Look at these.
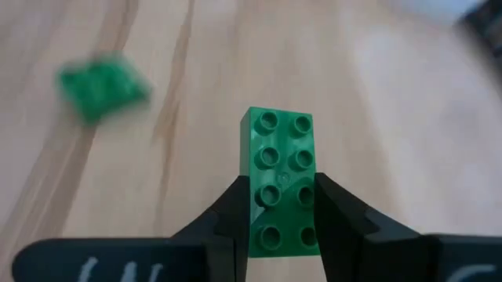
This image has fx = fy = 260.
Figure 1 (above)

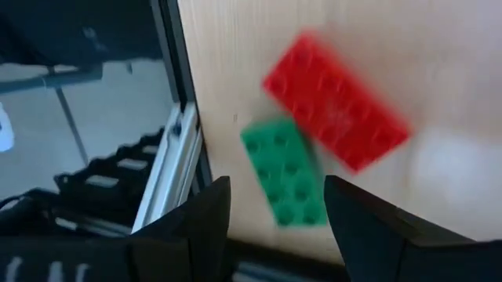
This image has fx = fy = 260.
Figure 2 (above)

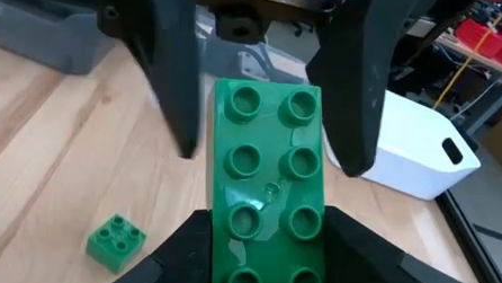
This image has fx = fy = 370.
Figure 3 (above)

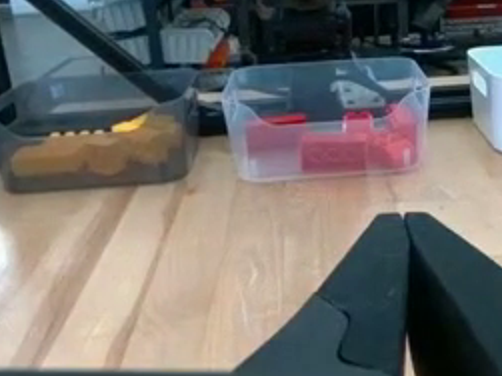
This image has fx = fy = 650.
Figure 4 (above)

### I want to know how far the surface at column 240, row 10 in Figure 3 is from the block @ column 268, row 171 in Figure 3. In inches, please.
3.5

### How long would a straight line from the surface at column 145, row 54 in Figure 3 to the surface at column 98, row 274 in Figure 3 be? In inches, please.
7.6

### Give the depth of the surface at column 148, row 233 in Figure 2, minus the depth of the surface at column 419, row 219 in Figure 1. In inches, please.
-5.5

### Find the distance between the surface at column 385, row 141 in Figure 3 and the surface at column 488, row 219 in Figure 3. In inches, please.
85.0

